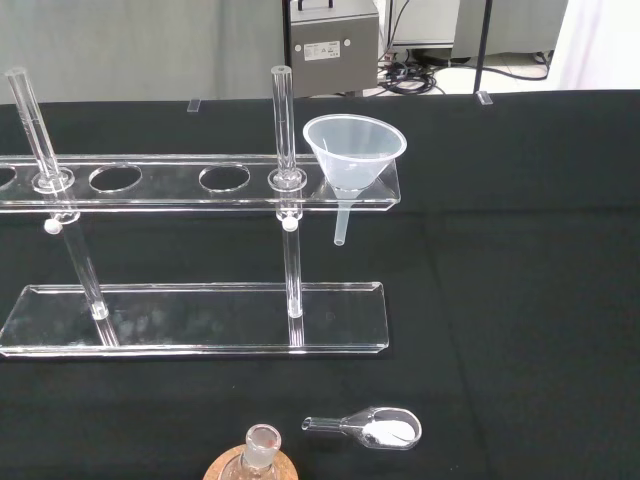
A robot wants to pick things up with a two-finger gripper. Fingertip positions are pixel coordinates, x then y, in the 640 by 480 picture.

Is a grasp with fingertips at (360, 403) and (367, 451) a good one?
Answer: Yes

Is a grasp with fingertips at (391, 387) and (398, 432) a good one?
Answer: No

